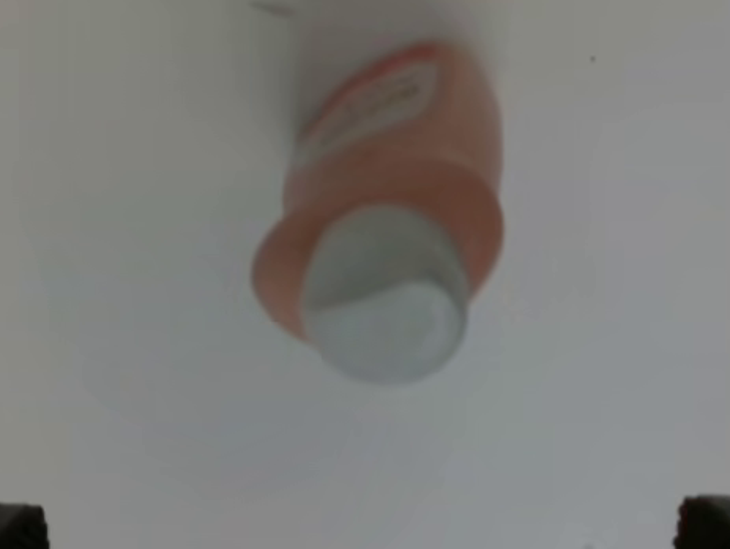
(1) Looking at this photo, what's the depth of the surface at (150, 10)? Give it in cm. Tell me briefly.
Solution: 24.5 cm or so.
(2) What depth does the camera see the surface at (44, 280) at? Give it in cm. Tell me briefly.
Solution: Roughly 28.2 cm.
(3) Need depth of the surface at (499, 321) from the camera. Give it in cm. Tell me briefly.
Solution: I'd say 28.1 cm.
